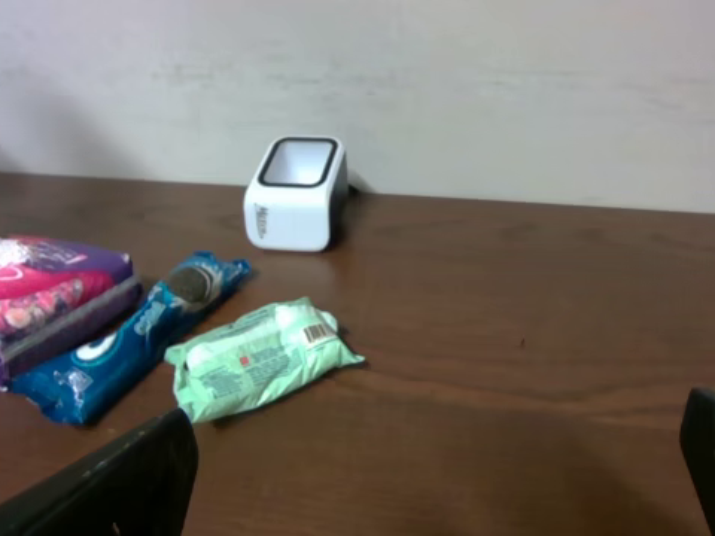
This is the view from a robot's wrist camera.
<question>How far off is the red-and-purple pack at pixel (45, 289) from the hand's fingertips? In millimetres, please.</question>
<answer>365 mm</answer>
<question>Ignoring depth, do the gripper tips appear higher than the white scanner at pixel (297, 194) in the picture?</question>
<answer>no</answer>
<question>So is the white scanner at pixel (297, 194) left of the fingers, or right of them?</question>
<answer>left</answer>
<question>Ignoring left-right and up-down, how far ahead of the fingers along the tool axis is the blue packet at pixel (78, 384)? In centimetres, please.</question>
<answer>17.1 cm</answer>
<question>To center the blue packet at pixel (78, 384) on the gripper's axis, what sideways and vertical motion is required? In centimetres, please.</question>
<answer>left 22.1 cm / down 12.3 cm</answer>
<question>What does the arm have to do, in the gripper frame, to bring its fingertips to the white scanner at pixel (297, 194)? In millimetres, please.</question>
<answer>left 128 mm / down 61 mm / forward 384 mm</answer>
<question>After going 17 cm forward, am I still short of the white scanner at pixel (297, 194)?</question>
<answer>yes</answer>
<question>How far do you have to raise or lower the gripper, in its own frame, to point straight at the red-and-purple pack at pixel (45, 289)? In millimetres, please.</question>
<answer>down 85 mm</answer>
